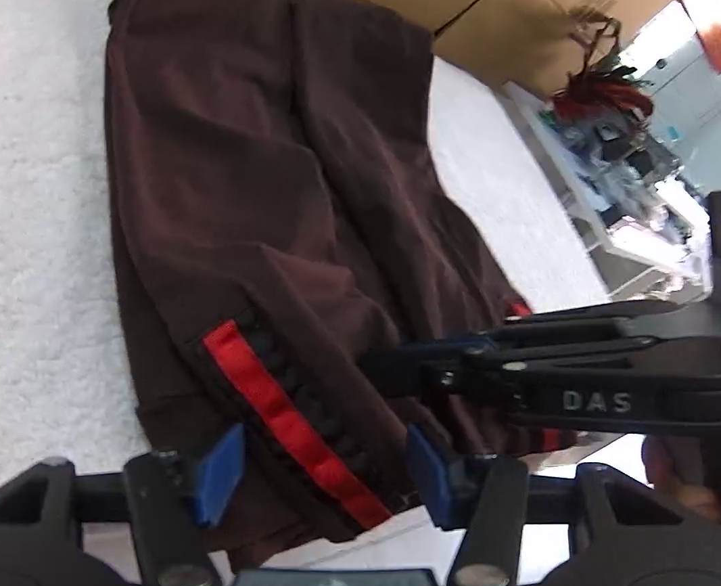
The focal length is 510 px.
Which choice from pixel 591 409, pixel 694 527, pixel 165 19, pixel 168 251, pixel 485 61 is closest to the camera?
pixel 694 527

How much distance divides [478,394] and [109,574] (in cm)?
13.1

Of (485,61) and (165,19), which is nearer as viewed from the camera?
(165,19)

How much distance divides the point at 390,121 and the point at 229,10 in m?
0.125

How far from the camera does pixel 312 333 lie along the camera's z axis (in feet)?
0.529

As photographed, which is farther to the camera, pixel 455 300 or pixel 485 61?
pixel 485 61

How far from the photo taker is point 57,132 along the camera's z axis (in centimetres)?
18.3

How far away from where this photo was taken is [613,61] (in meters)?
0.614

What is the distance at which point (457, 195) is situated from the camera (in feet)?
1.208

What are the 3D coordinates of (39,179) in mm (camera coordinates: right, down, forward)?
(-126, -46, 168)

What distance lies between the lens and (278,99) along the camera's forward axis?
0.885ft

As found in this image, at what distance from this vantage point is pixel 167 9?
8.95 inches

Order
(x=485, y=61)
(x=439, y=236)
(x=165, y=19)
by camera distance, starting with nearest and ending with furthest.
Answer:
(x=165, y=19) < (x=439, y=236) < (x=485, y=61)

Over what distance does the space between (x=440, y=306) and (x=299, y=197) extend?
0.285 ft

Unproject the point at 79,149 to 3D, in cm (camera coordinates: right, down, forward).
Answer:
(-11.9, -6.3, 18.7)

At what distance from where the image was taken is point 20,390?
0.130 meters

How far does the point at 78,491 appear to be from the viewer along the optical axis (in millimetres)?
80

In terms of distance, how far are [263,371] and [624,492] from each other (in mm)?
109

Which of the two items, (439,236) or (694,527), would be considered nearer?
(694,527)

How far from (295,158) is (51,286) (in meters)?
0.124

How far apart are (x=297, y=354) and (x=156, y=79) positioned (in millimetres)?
153

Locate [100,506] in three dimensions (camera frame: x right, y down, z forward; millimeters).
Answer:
(-49, 40, 81)

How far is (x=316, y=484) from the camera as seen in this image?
0.509 ft
